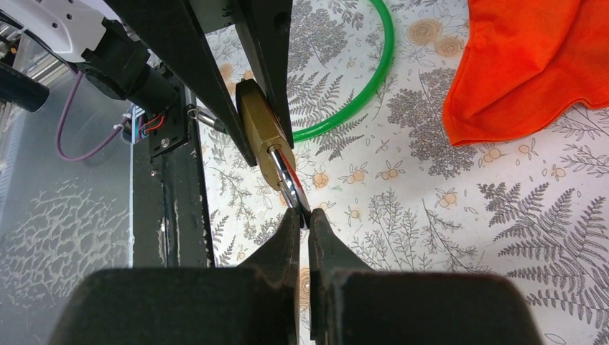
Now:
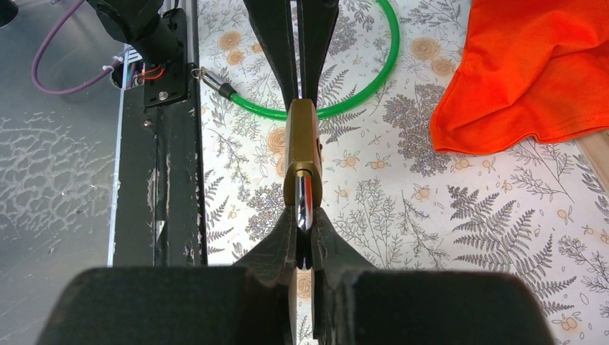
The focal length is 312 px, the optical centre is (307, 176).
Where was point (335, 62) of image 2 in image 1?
[327, 71]
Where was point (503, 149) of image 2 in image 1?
[543, 126]
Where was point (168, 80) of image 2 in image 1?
[168, 126]
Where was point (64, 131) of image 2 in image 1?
[86, 195]
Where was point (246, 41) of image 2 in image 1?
[238, 70]
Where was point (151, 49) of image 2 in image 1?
[147, 100]
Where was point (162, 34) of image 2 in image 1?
[155, 83]
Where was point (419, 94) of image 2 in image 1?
[426, 83]
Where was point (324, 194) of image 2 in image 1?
[334, 216]
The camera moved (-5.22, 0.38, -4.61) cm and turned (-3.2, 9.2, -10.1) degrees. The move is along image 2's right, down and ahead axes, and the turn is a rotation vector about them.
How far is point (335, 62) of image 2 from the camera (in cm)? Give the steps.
In image 1: (327, 71)
Lens distortion: small
With the camera's turn undone = (327, 71) rotated by (3.2, -9.2, 10.1) degrees = (297, 52)
Disparity in x = 297 - 335 = -38 px
Pixels from centre = 297 - 307 = -10 px
Depth = (focal length × move right - pixels from centre × move ahead) / disparity = (312 × (-5.22) - (-10) × (-4.61)) / (-38) = (-1628.64 - 46.1) / (-38) = -1674.74 / (-38) = 44.1 cm
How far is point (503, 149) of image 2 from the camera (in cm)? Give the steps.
In image 1: (543, 126)
Lens distortion: small
With the camera's turn undone = (543, 126) rotated by (3.2, -9.2, 10.1) degrees = (479, 148)
Disparity in x = 479 - 503 = -24 px
Pixels from centre = 479 - 307 = 172 px
Depth = (focal length × move right - pixels from centre × move ahead) / disparity = (312 × (-5.22) - 172 × (-4.61)) / (-24) = (-1628.64 - (-792.92)) / (-24) = -835.72 / (-24) = 34.8 cm
